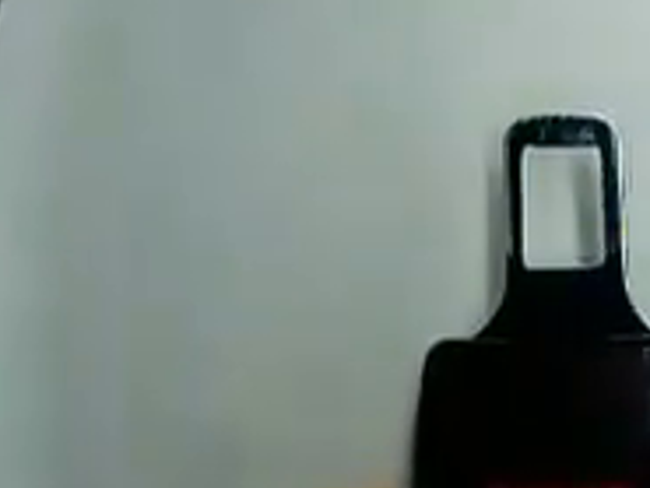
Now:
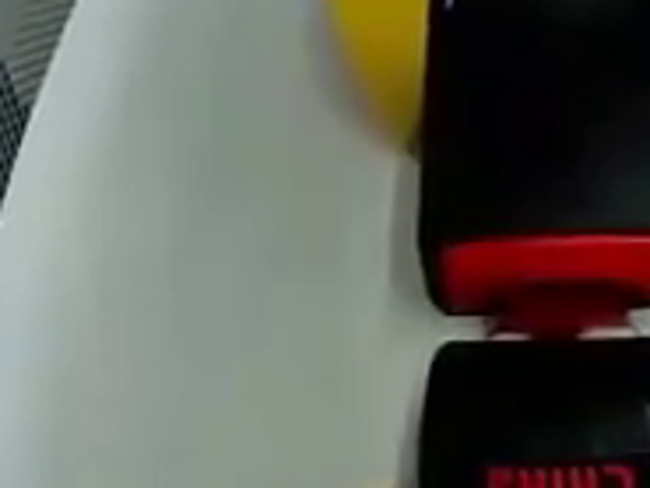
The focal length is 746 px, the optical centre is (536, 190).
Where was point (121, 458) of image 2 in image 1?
out of view
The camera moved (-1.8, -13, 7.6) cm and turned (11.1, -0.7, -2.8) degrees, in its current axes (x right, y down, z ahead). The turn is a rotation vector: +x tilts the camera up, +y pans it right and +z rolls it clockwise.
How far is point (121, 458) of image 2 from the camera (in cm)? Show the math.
Same point in image 1: out of view, so can't triangulate
Depth: about 13.3 cm
